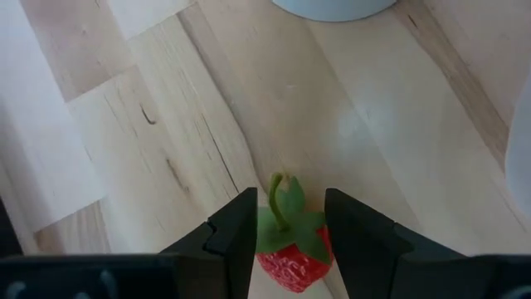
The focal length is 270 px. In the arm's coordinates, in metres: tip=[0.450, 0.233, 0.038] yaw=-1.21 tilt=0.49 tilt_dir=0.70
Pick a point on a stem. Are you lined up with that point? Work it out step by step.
Stem: at (283, 223)
Spot straight below the gripper: (295, 197)
Error right in the picture ≈ -0.005 m
Error up in the picture ≈ -0.011 m
Picture right, in the arm's axes = (cos(yaw), sin(yaw)) = (cos(-1.21), sin(-1.21)) = (0.353, -0.936)
Picture up, in the arm's axes = (-sin(yaw), cos(yaw)) = (0.936, 0.353)
Move = error right × picture right + error up × picture up = -0.005 × (0.353, -0.936) + (-0.011) × (0.936, 0.353) = (-0.012, 0.001) m
Target = tip + move = (0.450, 0.233) + (-0.012, 0.001) = (0.438, 0.234) m
Length of the move = √((-0.012)² + 0.001²) = 0.012 m
Lined up (within 0.02 m)? 0.012 < 0.02, so yes
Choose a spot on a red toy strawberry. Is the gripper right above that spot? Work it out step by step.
Red toy strawberry: at (294, 248)
Spot straight below the gripper: (295, 197)
Error right in the picture ≈ 0.000 m
Error up in the picture ≈ -0.020 m
Picture right, in the arm's axes = (cos(yaw), sin(yaw)) = (cos(-1.21), sin(-1.21)) = (0.353, -0.936)
Picture up, in the arm's axes = (-sin(yaw), cos(yaw)) = (0.936, 0.353)
Move = error right × picture right + error up × picture up = 0.000 × (0.353, -0.936) + (-0.020) × (0.936, 0.353) = (-0.019, -0.007) m
Target = tip + move = (0.450, 0.233) + (-0.019, -0.007) = (0.431, 0.226) m
Length of the move = √((-0.019)² + (-0.007)²) = 0.02025 m
Lined up (within 0.02 m)? 0.02025 ≥ 0.02, so no
